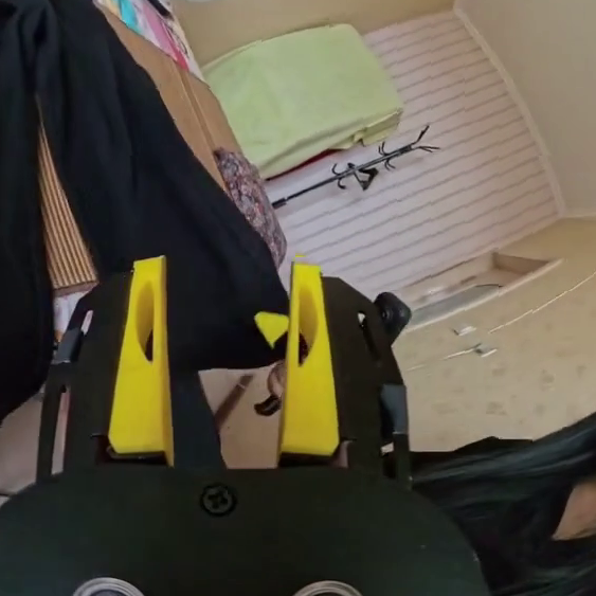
[INFO] more distant: the surface at (289, 120) or the surface at (417, 278): The surface at (417, 278)
[INFO] farther of the surface at (419, 112) and the surface at (163, 32): The surface at (419, 112)
[INFO] distance from camera to the surface at (413, 170): 2.25 m
[INFO] estimated depth of the surface at (427, 233): 2.36 m
[INFO] the surface at (399, 68)–the surface at (163, 32) distance: 2.14 m
[INFO] the surface at (399, 68) distance from lens: 2.07 m
